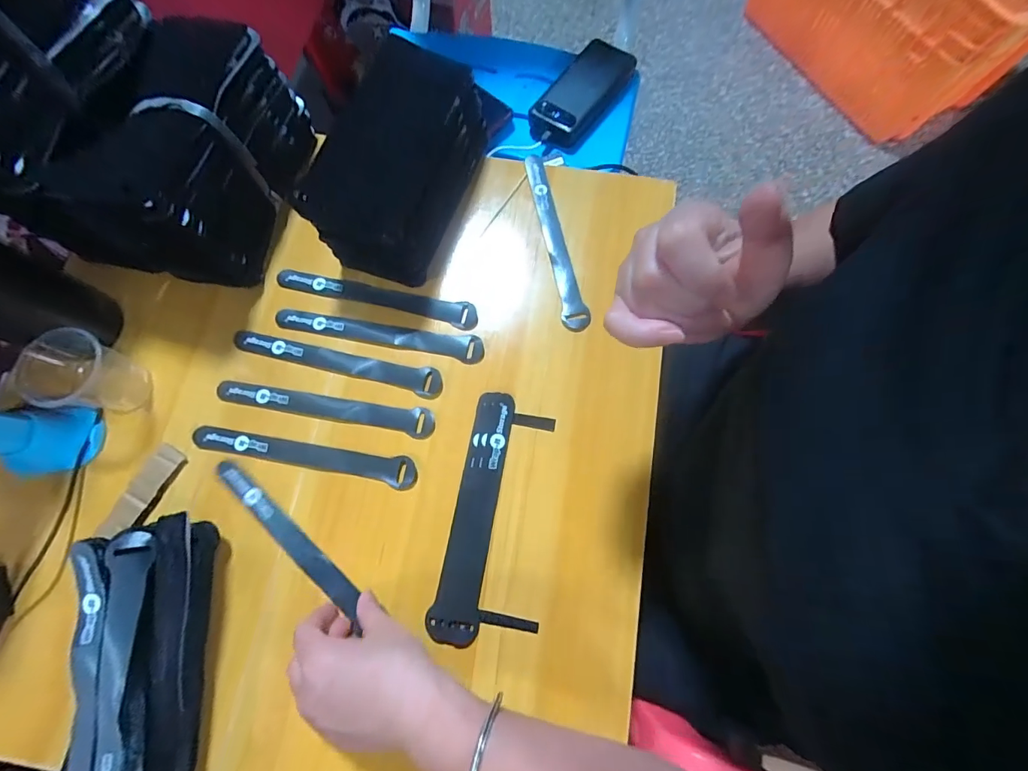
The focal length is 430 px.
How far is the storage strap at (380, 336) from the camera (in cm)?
41.3
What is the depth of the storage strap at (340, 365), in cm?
40.5
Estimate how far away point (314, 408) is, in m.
0.392
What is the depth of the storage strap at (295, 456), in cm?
37.8
